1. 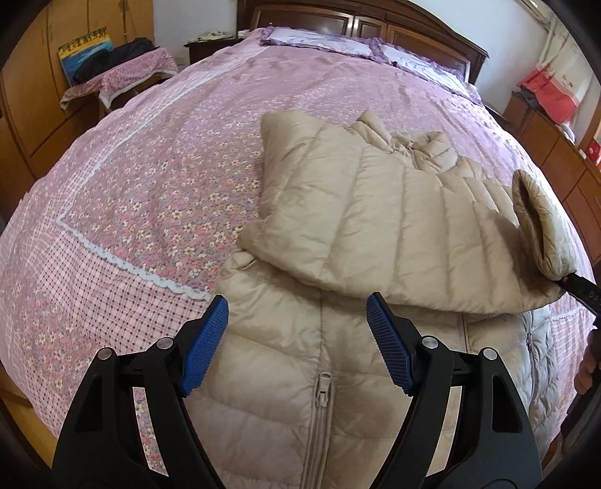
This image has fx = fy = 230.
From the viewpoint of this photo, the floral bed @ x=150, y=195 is 220mm away.
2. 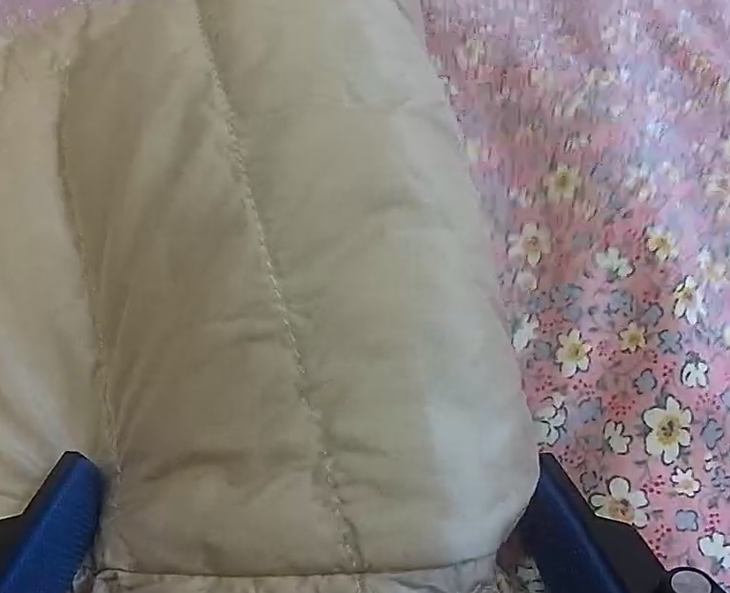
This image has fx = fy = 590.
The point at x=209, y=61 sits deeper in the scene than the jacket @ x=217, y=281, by 20mm.
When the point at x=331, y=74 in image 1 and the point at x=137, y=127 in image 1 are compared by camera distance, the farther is the point at x=331, y=74 in image 1.
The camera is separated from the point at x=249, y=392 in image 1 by 112mm.
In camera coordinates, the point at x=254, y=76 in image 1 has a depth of 510mm.
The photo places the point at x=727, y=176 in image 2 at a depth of 145mm.
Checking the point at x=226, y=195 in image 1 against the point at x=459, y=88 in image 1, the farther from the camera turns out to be the point at x=459, y=88 in image 1.
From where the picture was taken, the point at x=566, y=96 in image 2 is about 168mm away.
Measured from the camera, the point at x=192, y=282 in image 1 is 166mm away.
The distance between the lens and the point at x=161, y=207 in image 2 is 98mm.
